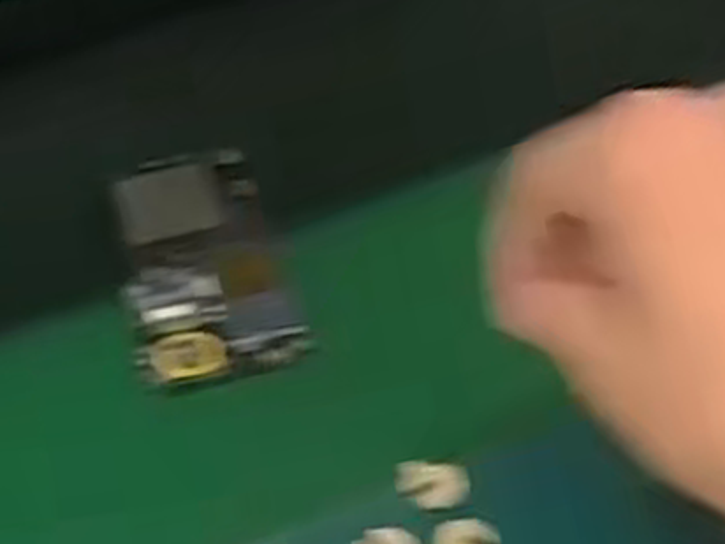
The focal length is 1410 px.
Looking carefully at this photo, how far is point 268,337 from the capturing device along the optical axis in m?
0.542

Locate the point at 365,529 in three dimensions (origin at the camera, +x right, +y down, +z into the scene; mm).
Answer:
(1, 86, 467)

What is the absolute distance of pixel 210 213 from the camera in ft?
1.932

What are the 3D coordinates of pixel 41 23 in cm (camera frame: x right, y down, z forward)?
(-16.3, -12.5, 71.1)

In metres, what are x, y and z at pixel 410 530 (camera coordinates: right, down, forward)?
(0.016, 0.086, 0.467)

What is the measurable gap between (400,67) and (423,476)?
0.227 m

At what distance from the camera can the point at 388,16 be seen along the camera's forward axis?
2.110ft

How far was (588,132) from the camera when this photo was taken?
1.135 feet

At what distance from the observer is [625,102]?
0.337m

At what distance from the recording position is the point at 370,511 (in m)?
0.473

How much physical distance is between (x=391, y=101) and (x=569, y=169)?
0.305 metres

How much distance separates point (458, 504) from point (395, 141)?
0.222 meters

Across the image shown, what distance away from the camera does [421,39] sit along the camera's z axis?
0.639 metres

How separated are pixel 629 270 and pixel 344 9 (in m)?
0.353

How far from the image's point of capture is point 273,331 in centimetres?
54.3

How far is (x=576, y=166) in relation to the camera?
345 millimetres
